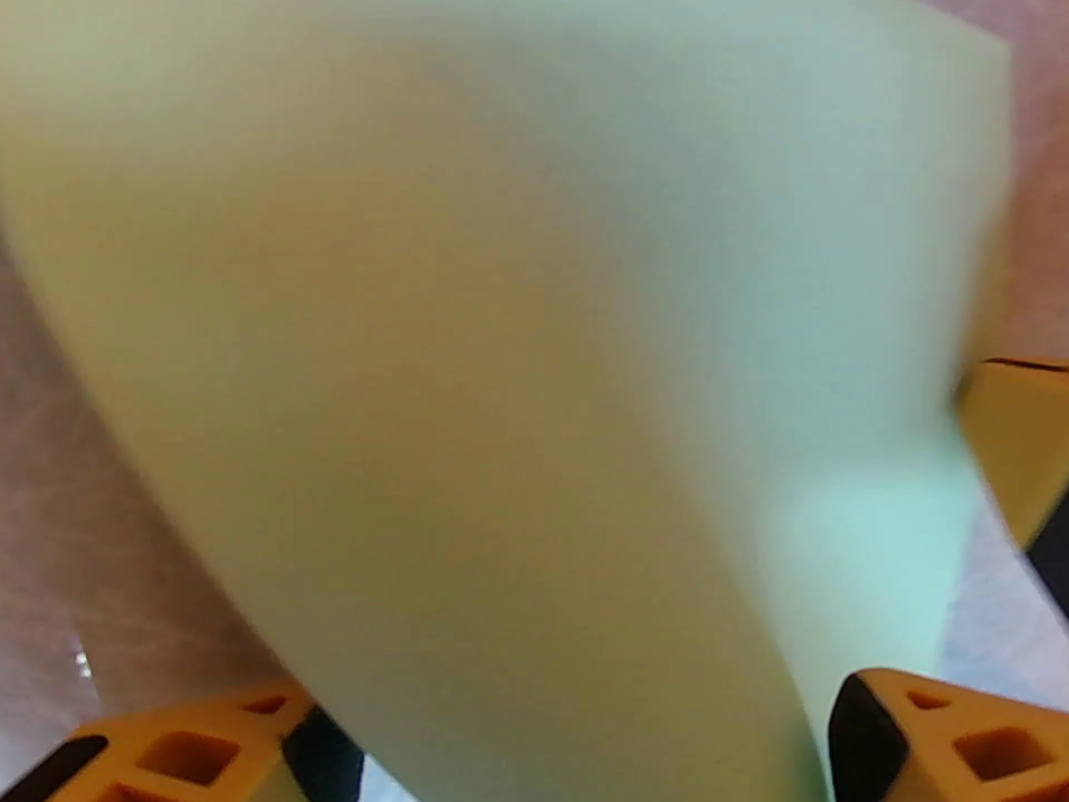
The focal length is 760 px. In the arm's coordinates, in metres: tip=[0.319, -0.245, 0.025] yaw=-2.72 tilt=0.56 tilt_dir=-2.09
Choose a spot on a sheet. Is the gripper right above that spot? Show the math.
Sheet: at (490, 265)
Going straight down, the gripper lands at: (495, 633)
Gap right in the picture ≈ 0.001 m
Gap up in the picture ≈ 0.052 m
Picture right, in the arm's axes = (cos(yaw), sin(yaw)) = (cos(-2.72), sin(-2.72)) = (-0.912, -0.409)
Picture up, in the arm's axes = (-sin(yaw), cos(yaw)) = (0.409, -0.912)
Move = gap right × picture right + gap up × picture up = 0.001 × (-0.912, -0.409) + 0.052 × (0.409, -0.912) = (0.020, -0.048) m
Goal = tip + move = (0.319, -0.245) + (0.020, -0.048) = (0.339, -0.293) m
Distance to move = √(0.020² + (-0.048)²) = 0.052 m
Lined up (within 0.02 m)? 0.052 ≥ 0.02, so no
